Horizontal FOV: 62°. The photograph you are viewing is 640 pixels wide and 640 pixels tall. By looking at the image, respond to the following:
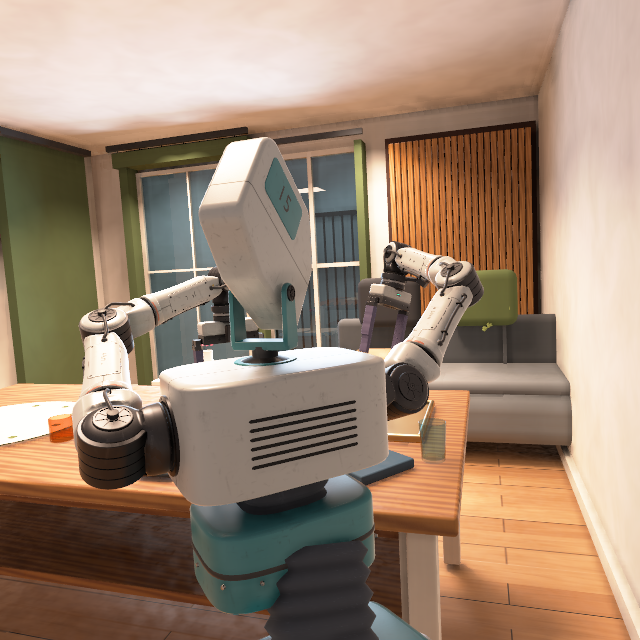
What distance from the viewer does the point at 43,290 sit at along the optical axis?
5.089 meters

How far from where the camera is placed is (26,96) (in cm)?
394.9

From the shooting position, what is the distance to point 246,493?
0.716 metres

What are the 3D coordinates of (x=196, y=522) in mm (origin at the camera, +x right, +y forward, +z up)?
(-184, 796, -302)

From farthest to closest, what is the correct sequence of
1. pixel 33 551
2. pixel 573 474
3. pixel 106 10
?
pixel 573 474 → pixel 106 10 → pixel 33 551

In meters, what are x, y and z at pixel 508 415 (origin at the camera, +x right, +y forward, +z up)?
(1.166, 3.299, -0.591)

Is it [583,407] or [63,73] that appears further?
[63,73]

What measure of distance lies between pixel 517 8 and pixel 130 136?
3.726m

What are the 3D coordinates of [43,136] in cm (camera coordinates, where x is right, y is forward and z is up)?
(-262.4, 506.3, 174.2)

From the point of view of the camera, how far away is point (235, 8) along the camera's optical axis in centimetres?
279.8

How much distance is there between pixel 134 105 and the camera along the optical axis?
4294 mm

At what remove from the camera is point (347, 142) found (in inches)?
201.76

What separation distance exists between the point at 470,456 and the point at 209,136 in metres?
3.799

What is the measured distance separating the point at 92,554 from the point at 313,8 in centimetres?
276.3

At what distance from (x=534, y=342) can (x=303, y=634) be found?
3.516 metres

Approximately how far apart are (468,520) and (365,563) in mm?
2071

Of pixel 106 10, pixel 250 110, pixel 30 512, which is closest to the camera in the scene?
pixel 30 512

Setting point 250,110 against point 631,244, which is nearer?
point 631,244

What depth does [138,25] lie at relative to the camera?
9.607 feet

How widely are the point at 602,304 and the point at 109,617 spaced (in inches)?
94.07

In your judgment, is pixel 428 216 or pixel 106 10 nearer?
pixel 106 10

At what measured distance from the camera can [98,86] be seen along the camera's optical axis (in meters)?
3.825

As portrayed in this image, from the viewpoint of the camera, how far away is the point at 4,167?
4.703 meters
